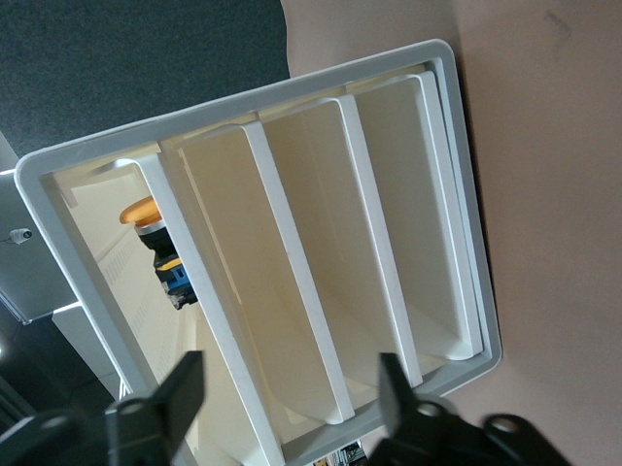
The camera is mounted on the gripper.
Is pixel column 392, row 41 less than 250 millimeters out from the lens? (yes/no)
No.

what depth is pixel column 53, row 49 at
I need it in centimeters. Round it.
Around 217 centimeters.

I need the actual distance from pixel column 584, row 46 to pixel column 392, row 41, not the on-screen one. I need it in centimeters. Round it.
Around 19 centimeters.

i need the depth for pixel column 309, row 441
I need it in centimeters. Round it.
Around 31 centimeters.

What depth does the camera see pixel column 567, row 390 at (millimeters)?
Around 279 millimeters.

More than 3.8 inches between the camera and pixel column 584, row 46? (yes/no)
Yes.

